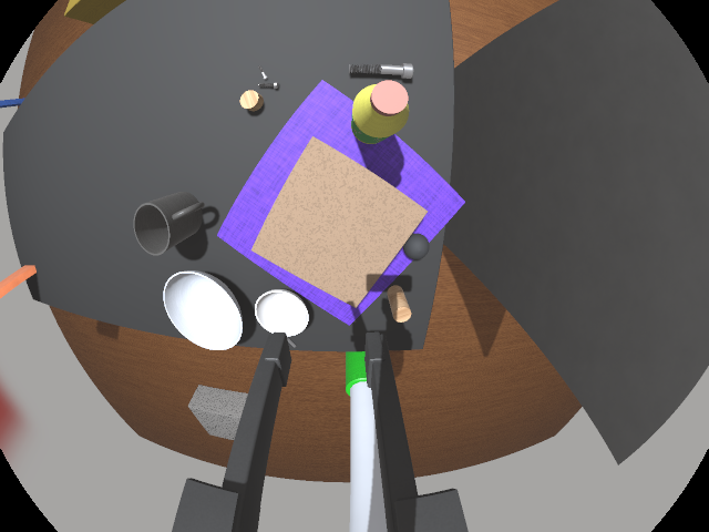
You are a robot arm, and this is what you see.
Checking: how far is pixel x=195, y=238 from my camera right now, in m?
Depth: 0.396 m.
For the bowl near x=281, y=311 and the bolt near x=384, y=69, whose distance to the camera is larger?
The more distant is the bowl.
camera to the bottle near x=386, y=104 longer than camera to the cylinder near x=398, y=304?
nope
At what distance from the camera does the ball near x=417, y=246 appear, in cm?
Looks like 36.9 cm.
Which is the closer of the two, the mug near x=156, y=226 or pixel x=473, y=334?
The mug near x=156, y=226, I think.
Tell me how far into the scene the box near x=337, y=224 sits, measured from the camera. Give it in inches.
I'd say 13.6 in.
